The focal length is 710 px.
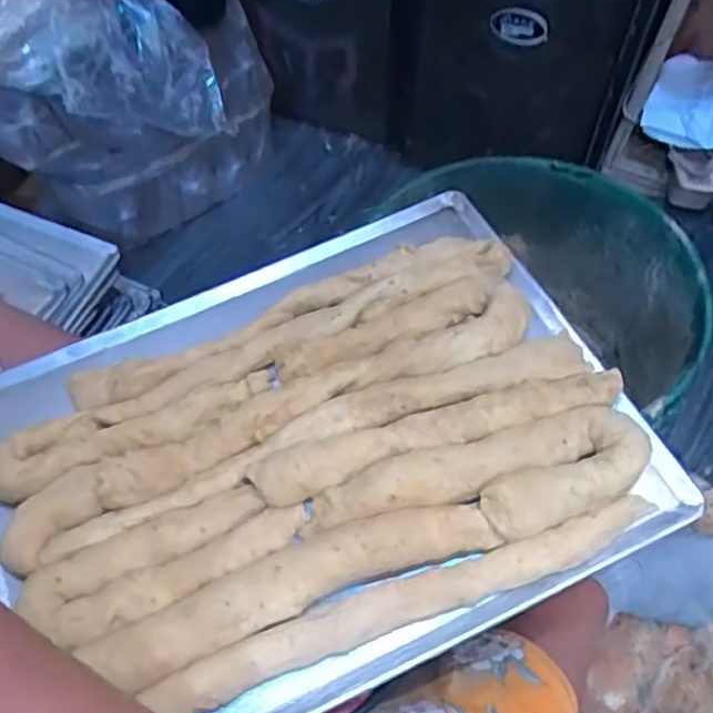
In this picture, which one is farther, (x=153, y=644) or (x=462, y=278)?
(x=462, y=278)

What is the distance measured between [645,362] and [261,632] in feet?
1.453

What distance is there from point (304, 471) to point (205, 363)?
121 millimetres

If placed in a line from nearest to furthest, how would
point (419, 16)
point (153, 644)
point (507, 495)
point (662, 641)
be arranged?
point (153, 644)
point (507, 495)
point (662, 641)
point (419, 16)

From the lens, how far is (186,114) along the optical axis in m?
0.811

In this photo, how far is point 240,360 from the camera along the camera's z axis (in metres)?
0.519

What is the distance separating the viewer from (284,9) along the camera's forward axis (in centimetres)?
92.2

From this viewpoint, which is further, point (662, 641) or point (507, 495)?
point (662, 641)

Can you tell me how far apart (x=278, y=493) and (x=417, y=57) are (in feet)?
2.539

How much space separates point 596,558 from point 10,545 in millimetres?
375

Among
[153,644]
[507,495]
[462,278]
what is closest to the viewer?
[153,644]

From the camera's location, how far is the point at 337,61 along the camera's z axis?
1.033 m

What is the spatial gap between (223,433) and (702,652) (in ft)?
1.815

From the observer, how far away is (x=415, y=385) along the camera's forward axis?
49.8 centimetres

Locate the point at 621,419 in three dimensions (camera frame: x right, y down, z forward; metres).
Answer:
(0.175, 0.043, 0.474)

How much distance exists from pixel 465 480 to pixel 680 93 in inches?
31.85

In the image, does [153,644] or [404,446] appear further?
[404,446]

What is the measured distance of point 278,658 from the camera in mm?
408

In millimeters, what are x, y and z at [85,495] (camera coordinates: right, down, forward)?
(-183, 94, 467)

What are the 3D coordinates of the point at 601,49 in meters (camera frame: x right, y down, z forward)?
(0.273, -0.341, 0.822)

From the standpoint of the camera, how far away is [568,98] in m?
0.879

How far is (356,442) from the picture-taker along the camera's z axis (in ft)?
1.566

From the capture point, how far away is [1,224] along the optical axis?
80.4 centimetres
